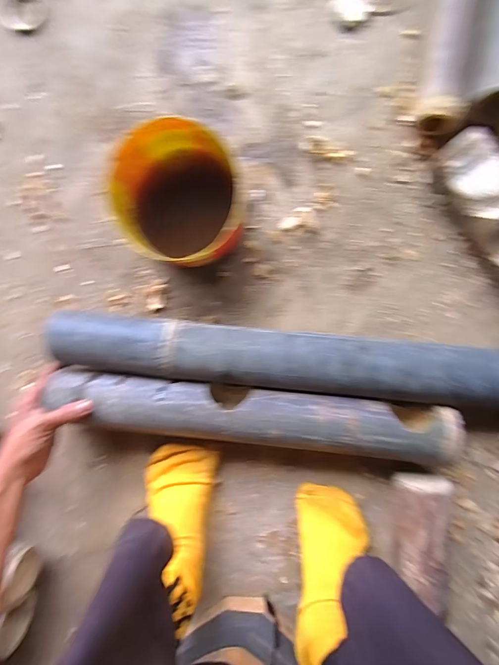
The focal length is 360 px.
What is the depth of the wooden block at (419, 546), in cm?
44.9
